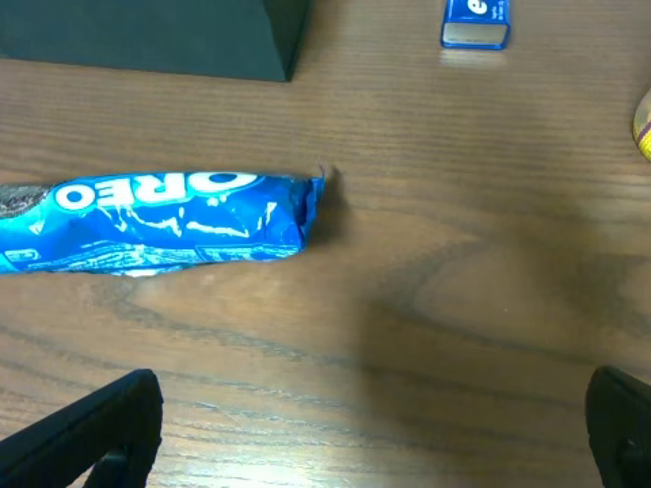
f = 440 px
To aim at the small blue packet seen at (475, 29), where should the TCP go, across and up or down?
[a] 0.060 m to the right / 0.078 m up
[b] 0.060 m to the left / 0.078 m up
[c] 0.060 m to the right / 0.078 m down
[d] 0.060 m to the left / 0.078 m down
[a] 0.060 m to the right / 0.078 m up
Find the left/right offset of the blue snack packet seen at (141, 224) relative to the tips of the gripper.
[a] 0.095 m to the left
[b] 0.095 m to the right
[a] 0.095 m to the left
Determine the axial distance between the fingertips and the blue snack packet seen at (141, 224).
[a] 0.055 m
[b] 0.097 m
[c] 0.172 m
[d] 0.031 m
[b] 0.097 m
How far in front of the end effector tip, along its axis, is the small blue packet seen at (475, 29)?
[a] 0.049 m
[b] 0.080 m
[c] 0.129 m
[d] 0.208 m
[d] 0.208 m
